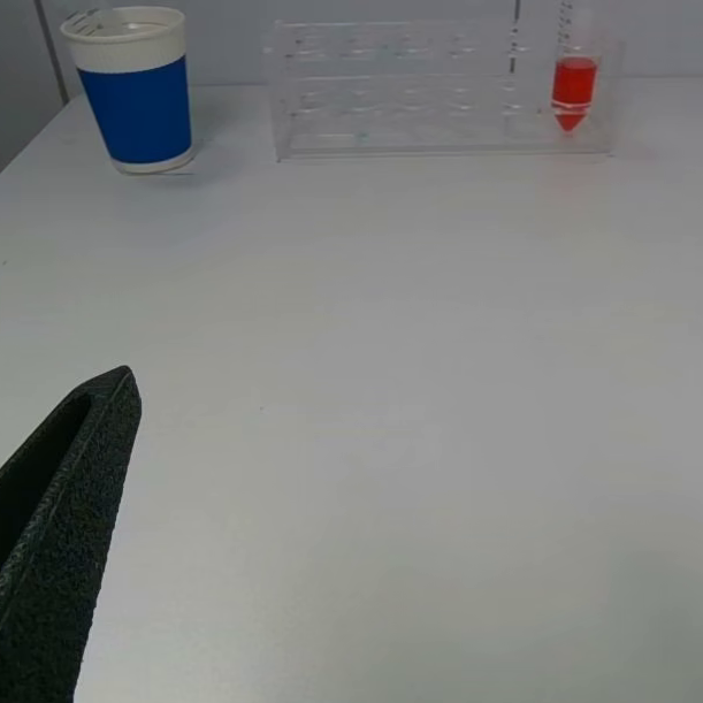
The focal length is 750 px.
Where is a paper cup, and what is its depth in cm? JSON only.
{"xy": [124, 41], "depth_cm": 45.5}
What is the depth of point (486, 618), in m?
0.24
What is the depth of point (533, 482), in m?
0.29
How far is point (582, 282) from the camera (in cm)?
39.7
